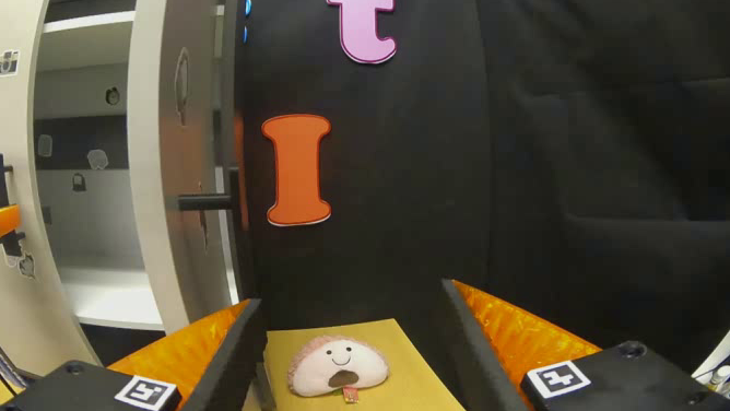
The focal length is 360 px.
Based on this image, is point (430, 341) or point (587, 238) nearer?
point (587, 238)

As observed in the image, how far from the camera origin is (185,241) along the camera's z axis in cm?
17.2

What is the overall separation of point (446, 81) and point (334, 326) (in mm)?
776

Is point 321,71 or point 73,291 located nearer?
point 73,291

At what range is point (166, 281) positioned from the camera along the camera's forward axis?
0.143m

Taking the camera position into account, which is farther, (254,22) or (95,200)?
(254,22)

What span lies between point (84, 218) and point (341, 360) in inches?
23.30

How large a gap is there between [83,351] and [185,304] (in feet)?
1.139

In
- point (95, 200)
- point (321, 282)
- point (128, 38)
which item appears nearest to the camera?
point (128, 38)

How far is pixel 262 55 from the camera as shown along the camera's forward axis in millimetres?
690

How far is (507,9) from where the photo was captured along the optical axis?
2.587 feet

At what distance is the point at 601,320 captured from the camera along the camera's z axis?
69.1cm

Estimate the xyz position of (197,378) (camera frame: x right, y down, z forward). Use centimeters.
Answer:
(-4.7, 6.1, 8.4)

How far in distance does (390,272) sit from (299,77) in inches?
23.14

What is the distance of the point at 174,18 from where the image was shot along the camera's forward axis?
0.129 meters

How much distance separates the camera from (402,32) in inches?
30.83

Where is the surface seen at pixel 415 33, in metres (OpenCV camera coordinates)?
(0.139, -0.496, 0.793)

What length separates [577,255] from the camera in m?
0.748

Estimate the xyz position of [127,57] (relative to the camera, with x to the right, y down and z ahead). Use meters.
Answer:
(-0.400, -0.265, 0.435)

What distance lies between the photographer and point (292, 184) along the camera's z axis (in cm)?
78.0

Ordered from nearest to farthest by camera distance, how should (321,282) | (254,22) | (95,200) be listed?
(95,200), (254,22), (321,282)

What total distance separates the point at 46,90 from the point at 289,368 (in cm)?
79.9

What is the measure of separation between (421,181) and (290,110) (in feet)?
1.222
